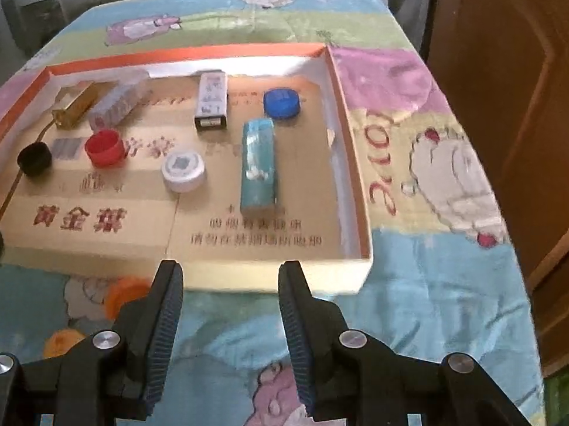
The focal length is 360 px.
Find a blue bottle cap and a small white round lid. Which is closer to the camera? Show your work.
Blue bottle cap: at (280, 102), depth ≈ 28.2 cm
Small white round lid: at (182, 168), depth ≈ 23.8 cm
Compare the depths: 23.8 < 28.2
Closer: small white round lid
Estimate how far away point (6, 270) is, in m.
0.209
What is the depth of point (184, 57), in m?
0.335
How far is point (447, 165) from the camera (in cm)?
23.9
